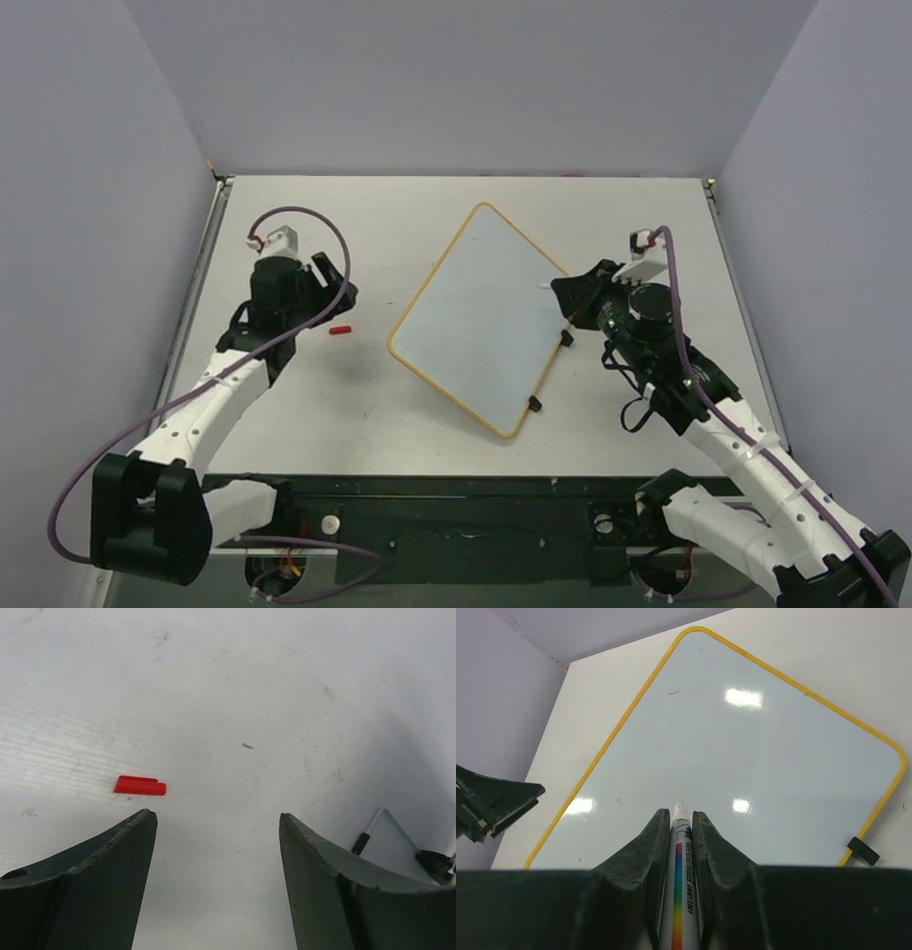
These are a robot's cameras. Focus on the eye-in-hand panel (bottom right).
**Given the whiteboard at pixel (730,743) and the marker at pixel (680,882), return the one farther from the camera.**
whiteboard

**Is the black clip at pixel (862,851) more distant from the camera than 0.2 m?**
Yes

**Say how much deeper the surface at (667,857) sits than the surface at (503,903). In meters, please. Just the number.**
0.075

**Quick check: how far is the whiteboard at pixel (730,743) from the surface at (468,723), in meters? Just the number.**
0.675

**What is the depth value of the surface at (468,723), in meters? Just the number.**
0.713

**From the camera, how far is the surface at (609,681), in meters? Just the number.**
0.733

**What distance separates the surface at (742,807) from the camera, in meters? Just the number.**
0.322

